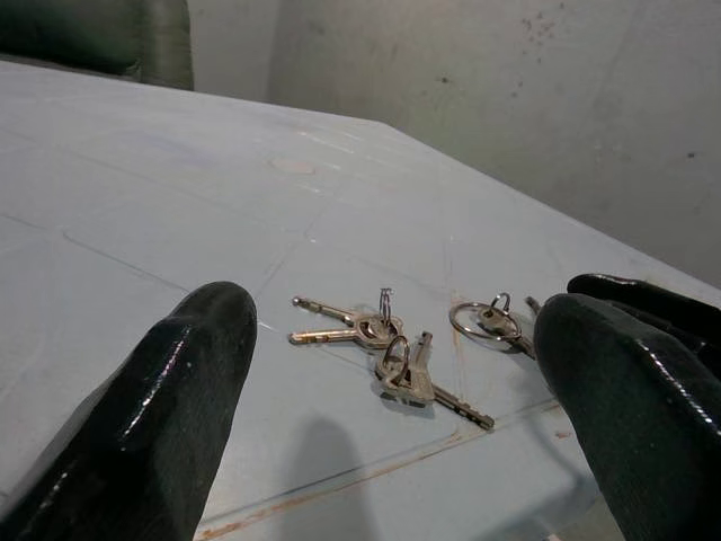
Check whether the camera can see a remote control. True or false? false
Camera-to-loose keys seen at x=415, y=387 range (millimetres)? 203 mm
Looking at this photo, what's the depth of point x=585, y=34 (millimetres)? 881 mm
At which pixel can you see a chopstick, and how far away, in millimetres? no chopstick visible
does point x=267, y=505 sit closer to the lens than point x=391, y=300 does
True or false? true
